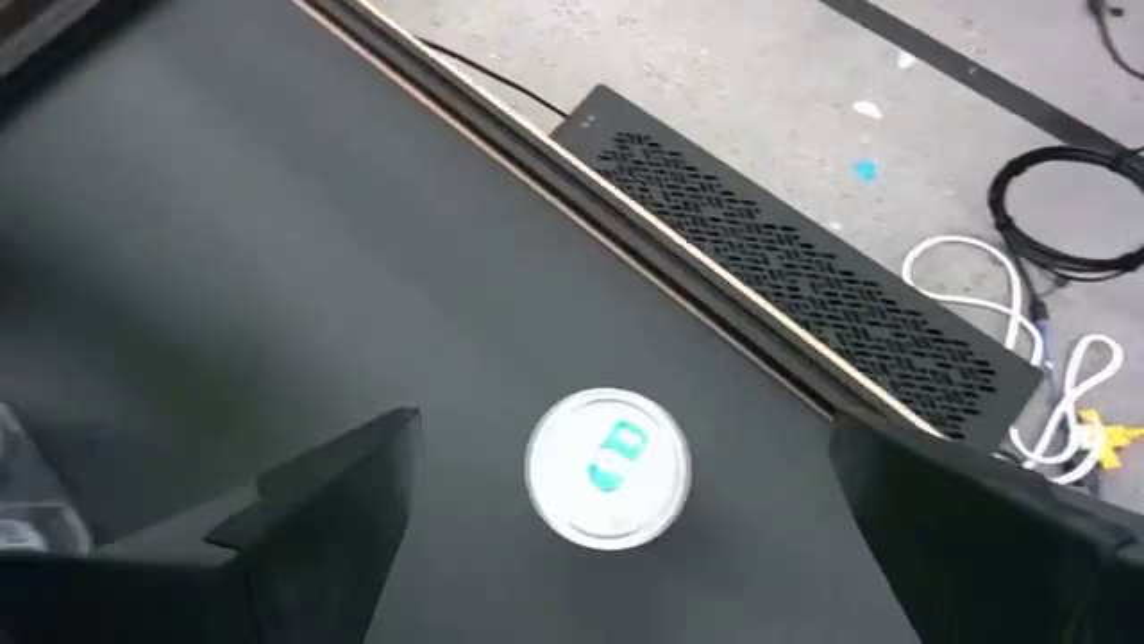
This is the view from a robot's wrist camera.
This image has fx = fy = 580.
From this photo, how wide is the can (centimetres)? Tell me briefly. Around 5.4 cm, I'd say.
